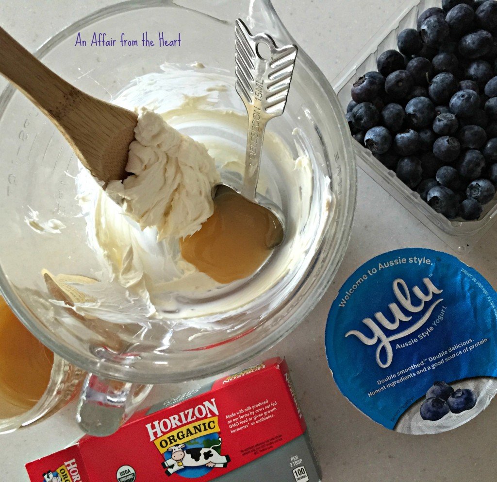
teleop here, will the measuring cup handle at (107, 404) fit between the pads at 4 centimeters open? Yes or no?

yes

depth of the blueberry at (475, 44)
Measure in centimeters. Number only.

37.9

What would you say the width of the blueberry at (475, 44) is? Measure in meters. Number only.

0.013

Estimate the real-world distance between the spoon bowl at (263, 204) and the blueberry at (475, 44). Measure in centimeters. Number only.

14.2

